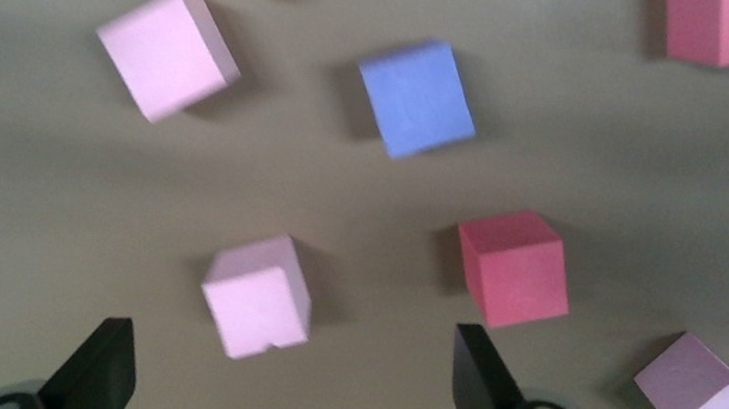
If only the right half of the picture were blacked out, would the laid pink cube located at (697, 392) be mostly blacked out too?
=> yes
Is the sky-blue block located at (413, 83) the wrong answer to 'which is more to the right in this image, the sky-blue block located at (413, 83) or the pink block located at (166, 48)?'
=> no
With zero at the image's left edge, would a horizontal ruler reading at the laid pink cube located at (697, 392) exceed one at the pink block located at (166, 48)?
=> yes
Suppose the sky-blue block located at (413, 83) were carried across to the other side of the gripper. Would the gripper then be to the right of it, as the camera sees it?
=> yes
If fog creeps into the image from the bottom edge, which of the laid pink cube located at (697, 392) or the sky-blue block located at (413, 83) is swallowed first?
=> the laid pink cube
